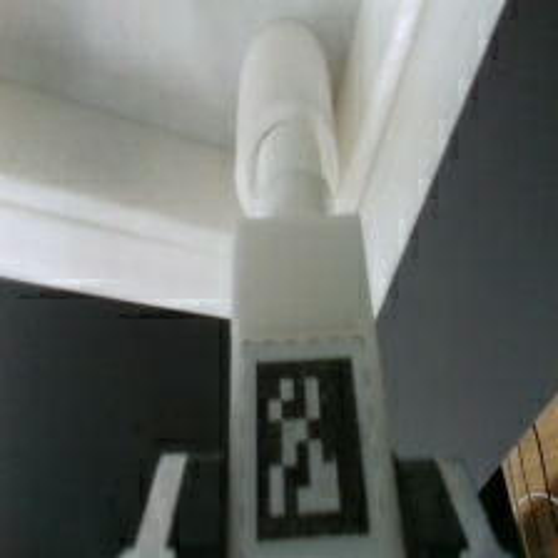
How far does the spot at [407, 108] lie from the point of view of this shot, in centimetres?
11.9
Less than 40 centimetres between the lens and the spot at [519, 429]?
yes
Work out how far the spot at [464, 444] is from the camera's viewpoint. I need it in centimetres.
28.3
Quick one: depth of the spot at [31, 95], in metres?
0.137
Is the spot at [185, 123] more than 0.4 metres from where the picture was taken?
no
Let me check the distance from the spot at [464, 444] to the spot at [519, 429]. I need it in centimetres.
3.8
